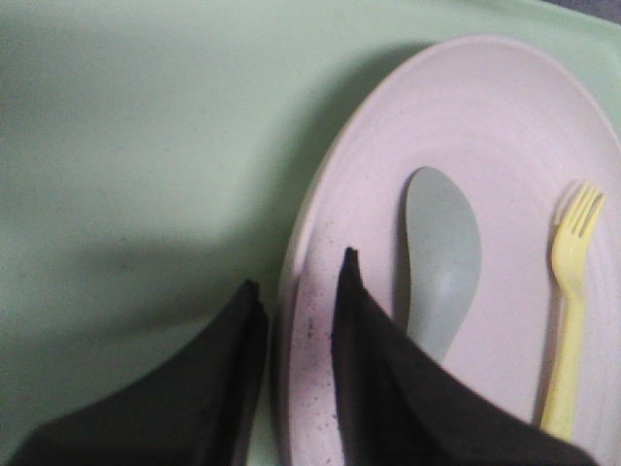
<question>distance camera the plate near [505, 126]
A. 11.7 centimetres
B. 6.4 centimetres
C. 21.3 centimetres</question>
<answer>C</answer>
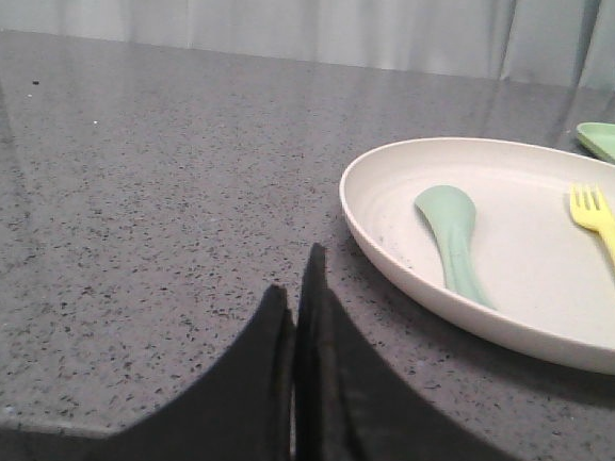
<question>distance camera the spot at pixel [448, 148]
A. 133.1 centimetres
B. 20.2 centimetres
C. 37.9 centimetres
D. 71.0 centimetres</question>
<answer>C</answer>
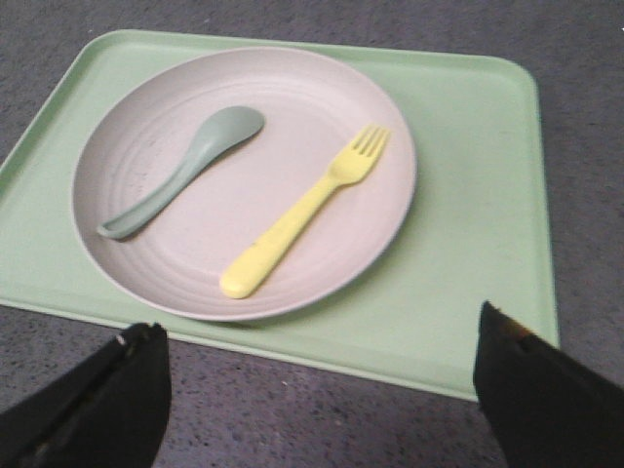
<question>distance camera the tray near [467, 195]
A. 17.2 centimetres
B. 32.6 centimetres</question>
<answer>B</answer>
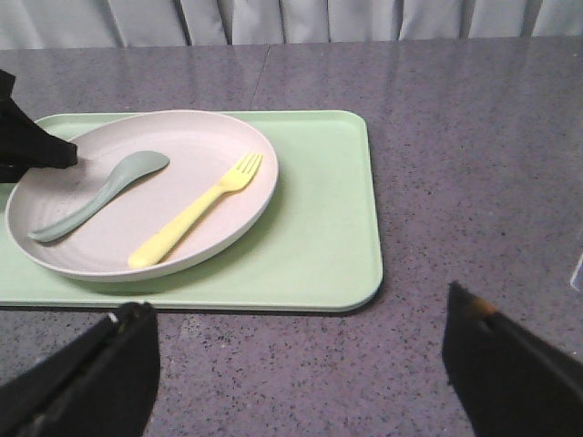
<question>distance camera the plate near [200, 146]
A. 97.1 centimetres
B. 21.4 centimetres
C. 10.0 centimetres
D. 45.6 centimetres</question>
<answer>D</answer>
